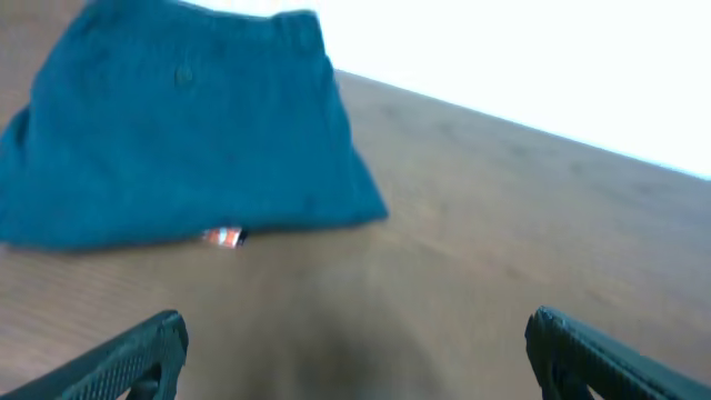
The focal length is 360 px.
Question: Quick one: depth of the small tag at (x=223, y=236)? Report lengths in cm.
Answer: Approximately 29.2 cm.

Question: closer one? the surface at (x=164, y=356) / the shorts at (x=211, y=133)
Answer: The surface at (x=164, y=356).

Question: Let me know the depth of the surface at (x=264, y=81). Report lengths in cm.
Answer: Approximately 34.5 cm.

